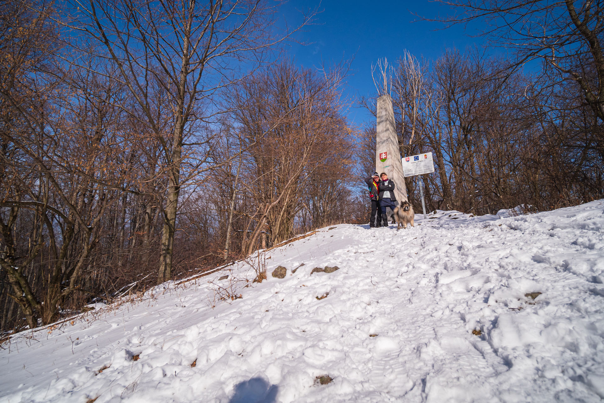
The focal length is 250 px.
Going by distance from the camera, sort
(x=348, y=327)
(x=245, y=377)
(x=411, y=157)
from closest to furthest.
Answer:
(x=245, y=377) → (x=348, y=327) → (x=411, y=157)

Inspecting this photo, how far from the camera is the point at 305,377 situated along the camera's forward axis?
1796mm

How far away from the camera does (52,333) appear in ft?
13.9

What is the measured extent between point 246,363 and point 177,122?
23.9ft

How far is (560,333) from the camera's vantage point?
1.60 metres

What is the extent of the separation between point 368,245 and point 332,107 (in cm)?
771

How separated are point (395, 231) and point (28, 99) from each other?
854 cm

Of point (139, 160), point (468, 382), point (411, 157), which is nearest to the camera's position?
point (468, 382)

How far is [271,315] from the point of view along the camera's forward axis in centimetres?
277

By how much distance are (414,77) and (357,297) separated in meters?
16.5

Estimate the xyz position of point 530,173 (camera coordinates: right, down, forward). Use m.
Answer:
(7.17, -0.88, 7.92)

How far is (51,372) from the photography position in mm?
2400

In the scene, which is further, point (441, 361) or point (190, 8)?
point (190, 8)

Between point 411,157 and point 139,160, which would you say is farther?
point 411,157

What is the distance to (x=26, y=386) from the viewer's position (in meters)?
2.17

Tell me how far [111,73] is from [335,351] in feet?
36.7

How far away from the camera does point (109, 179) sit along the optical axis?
20.4 feet

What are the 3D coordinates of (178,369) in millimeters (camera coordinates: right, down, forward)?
(-1006, 1369, 2066)

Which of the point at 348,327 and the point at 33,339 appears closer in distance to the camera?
the point at 348,327

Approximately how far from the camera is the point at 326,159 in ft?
39.9

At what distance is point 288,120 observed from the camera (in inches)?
287

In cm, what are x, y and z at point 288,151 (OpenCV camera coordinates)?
(-41, -156, 790)

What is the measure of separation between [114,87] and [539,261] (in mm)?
11814
